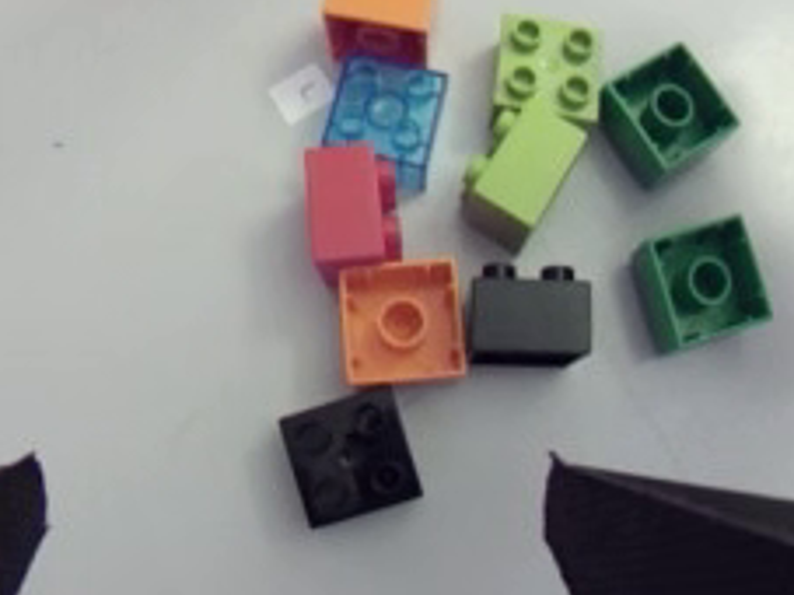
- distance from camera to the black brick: 0.204 metres
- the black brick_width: 0.031 metres
